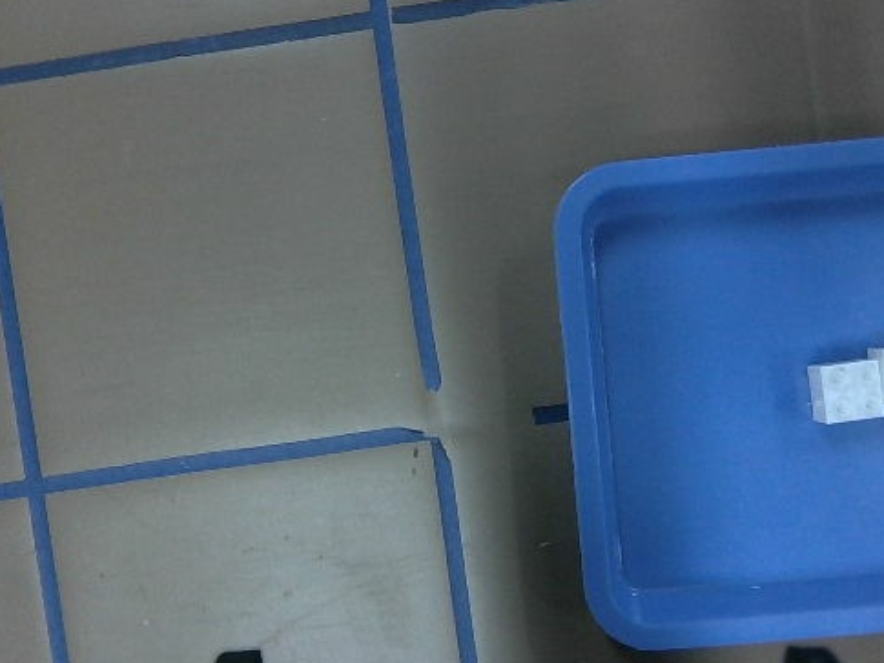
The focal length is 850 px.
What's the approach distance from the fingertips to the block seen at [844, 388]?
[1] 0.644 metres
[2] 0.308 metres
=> 2
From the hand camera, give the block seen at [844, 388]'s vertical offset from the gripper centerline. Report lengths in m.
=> Up 0.004 metres.
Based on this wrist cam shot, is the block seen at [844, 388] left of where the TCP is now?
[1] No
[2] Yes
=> 1
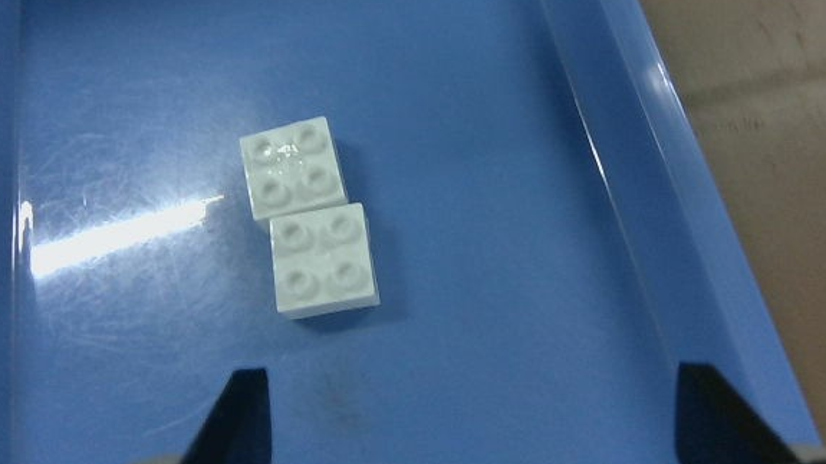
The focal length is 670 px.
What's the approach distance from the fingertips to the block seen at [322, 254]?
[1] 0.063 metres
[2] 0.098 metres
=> 1
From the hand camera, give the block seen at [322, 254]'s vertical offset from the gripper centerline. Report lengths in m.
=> Up 0.013 metres.
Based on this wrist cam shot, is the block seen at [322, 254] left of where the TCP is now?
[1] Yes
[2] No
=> 1
